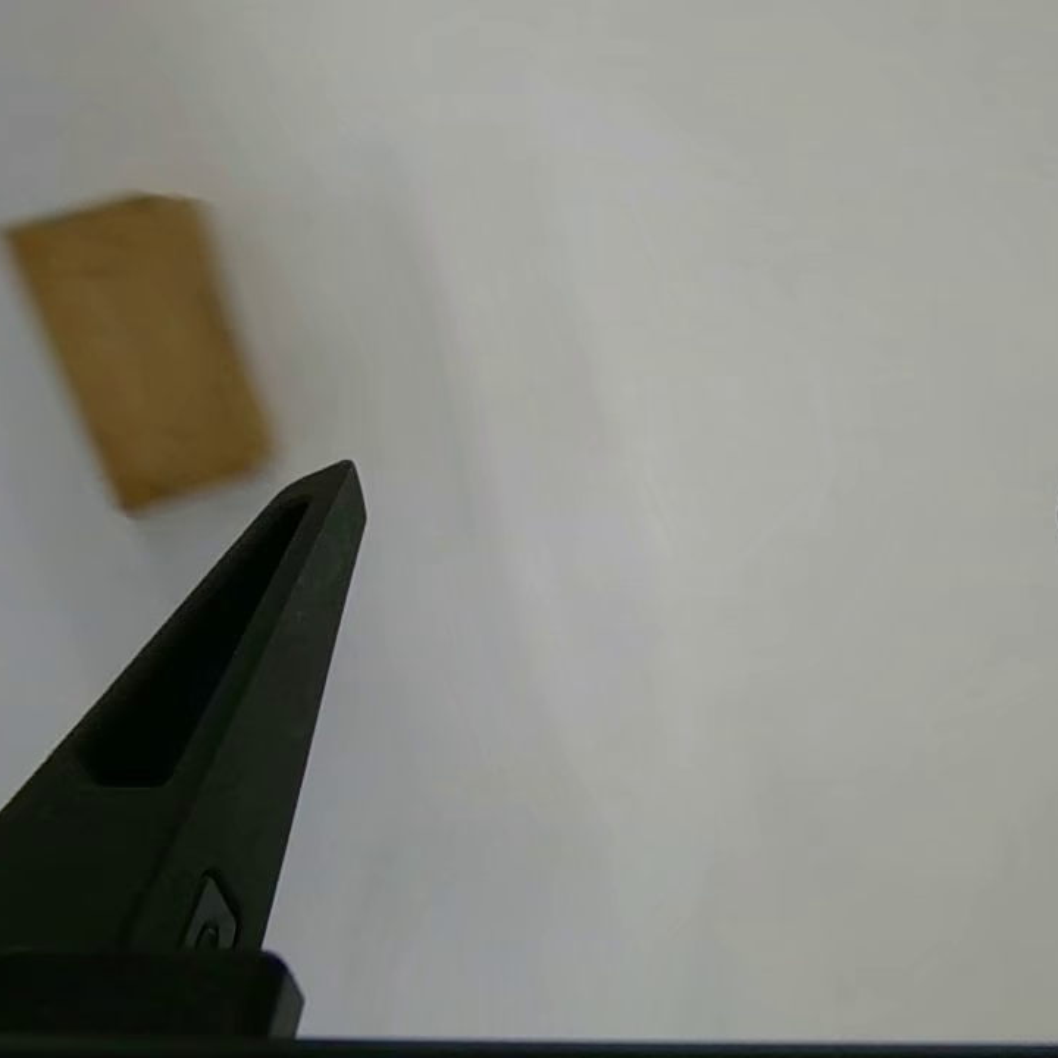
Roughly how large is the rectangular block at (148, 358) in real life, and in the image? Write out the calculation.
True span ≈ 5.1 cm
Opposite edges: (97, 204), (192, 489)
Span in pixels = √((192 - 97)² + (489 - 204)²) = 300 px
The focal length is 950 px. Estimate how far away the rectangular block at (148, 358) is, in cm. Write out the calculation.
Depth = focal length · true span / span in pixels = 950 · 5.1 / 300 = 16.1 cm
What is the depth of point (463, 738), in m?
0.29
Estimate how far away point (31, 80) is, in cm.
23.4
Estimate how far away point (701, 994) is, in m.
0.33
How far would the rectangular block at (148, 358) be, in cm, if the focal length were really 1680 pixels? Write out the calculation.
Depth = focal length · true span / span in pixels = 1680 · 5.1 / 300 = 28.6 cm
